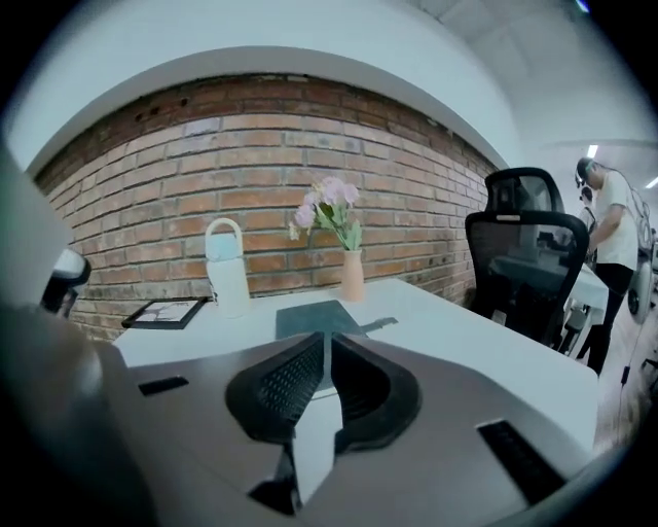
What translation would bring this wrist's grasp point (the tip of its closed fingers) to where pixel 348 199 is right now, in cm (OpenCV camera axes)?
(4.6, -17.8, 19.9)

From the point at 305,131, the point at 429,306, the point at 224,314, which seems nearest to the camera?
the point at 224,314

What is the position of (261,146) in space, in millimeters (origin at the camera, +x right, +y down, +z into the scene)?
(-185, -313, 355)

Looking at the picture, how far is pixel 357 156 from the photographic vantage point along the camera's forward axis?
44.2cm

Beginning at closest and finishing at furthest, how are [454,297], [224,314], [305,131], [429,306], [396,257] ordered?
[224,314], [429,306], [305,131], [396,257], [454,297]

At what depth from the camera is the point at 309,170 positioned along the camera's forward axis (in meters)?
0.408

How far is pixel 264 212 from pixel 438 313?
0.497 metres

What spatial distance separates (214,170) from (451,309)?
0.700 metres

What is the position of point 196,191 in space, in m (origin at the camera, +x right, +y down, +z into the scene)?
(-0.355, -0.184, 0.326)

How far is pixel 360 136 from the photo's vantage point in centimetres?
43.0

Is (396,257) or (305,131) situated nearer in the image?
(305,131)

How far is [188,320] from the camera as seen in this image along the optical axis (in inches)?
10.58

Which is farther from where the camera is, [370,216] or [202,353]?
[370,216]

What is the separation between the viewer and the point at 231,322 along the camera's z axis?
0.952 ft

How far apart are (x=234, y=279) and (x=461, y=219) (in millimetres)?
995

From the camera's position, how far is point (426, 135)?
505mm

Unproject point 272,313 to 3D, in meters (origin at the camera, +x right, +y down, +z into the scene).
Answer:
(-0.128, 0.122, 0.336)

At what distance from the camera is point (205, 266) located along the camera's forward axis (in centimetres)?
36.7

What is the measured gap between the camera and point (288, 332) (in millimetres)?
266

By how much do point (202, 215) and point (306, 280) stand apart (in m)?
0.349

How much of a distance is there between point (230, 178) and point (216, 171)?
48mm

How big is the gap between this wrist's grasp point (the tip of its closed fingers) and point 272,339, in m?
0.193

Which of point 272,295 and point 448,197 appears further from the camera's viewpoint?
point 448,197

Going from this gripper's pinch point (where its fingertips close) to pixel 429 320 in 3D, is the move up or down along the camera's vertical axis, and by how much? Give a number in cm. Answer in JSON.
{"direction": "down", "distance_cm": 7.2}

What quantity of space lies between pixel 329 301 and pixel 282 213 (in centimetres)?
26.7

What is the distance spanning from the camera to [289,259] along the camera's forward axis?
43.7 centimetres

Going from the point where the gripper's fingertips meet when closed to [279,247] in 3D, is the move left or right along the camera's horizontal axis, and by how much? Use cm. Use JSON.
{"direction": "left", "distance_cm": 13.2}
